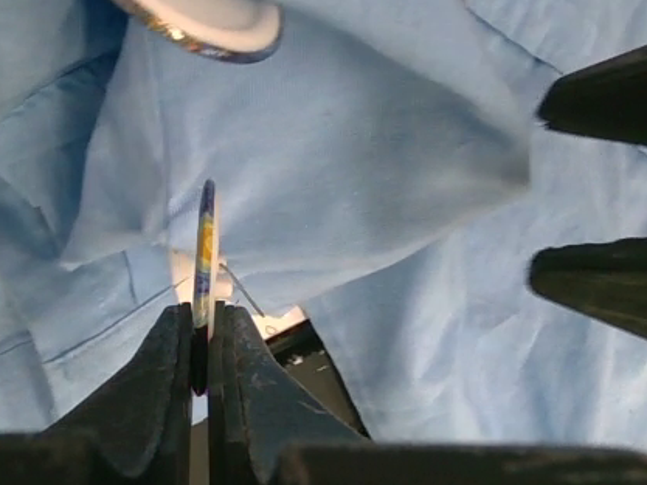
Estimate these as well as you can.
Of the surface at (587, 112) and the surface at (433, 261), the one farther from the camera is the surface at (433, 261).
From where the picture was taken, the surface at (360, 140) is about 6.1 in away.
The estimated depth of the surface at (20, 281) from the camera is 7.7 in.
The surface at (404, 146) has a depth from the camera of 6.0 in.
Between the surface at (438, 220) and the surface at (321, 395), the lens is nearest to the surface at (438, 220).
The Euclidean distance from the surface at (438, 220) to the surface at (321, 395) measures 5.5 in.
